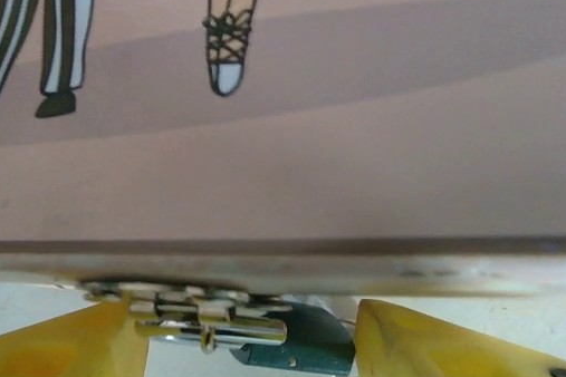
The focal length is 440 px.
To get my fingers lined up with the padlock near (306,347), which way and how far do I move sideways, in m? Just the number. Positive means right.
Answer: 0.012
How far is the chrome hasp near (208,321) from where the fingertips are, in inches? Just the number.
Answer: 0.6
